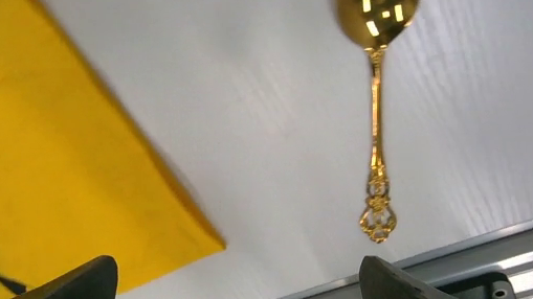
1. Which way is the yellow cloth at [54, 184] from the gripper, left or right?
left
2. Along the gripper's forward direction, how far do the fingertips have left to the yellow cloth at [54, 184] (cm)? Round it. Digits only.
13
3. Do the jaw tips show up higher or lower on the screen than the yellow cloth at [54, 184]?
lower
